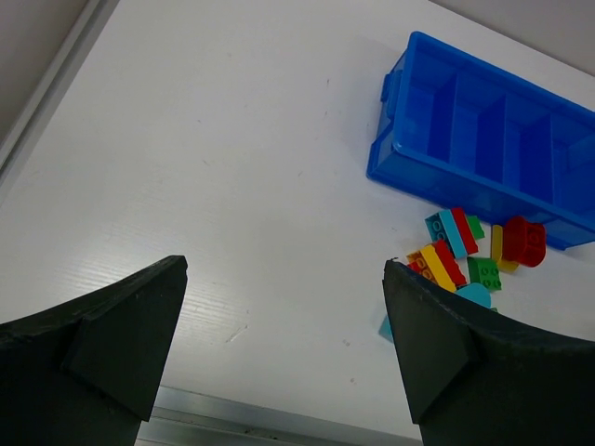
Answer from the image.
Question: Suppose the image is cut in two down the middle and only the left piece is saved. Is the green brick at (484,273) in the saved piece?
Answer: no

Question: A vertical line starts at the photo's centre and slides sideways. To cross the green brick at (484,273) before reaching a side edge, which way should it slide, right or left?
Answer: right

